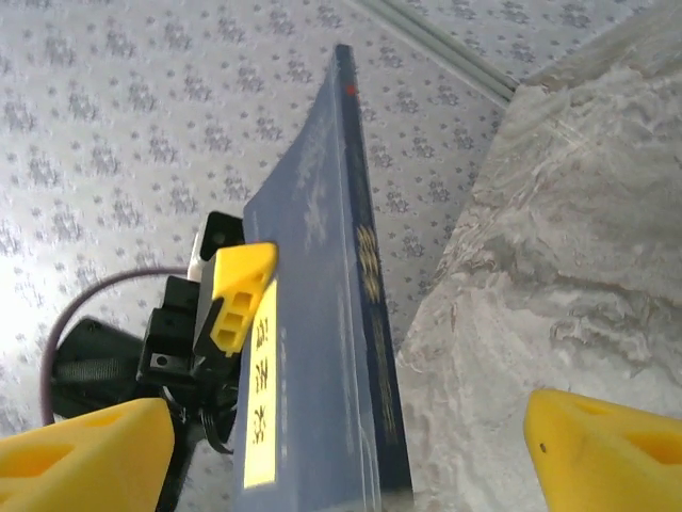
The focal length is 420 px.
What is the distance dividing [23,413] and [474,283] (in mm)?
688

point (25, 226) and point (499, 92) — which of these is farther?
point (499, 92)

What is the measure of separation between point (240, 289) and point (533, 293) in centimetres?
36.2

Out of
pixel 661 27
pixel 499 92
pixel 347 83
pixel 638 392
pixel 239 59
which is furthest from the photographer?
pixel 499 92

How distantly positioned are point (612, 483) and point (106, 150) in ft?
2.417

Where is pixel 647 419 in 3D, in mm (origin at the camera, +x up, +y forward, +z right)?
(-29, 74, 55)

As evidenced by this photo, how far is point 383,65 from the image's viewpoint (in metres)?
0.755

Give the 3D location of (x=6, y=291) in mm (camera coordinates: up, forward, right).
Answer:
(-52, 610, -497)

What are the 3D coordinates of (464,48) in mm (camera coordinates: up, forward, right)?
(384, 764, 225)

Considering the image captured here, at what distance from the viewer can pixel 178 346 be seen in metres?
0.253

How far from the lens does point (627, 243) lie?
1.245 ft

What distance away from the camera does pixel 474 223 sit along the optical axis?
0.660 m

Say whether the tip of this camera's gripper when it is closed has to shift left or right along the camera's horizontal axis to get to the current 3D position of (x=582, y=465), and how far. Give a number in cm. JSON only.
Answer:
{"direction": "right", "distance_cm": 4.3}

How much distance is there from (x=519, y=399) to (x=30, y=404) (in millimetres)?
680

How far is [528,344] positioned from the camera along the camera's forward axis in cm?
43.3

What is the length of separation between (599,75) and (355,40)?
403 millimetres

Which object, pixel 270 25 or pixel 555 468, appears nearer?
pixel 555 468

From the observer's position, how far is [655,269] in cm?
34.2

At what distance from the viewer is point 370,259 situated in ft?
0.423

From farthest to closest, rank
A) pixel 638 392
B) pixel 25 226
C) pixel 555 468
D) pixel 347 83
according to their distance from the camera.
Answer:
pixel 25 226
pixel 638 392
pixel 347 83
pixel 555 468

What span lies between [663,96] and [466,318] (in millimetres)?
326

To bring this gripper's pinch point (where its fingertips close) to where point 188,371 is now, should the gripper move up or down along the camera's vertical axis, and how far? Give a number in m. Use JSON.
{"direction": "down", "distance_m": 0.033}

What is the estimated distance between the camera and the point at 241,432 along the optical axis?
0.201 metres

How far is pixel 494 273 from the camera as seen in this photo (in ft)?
1.800

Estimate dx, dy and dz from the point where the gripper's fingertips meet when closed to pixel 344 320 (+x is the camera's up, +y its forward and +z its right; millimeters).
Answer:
(16, 35, 0)

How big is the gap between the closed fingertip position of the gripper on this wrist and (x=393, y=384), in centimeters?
2.0

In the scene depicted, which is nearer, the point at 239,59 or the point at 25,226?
the point at 25,226
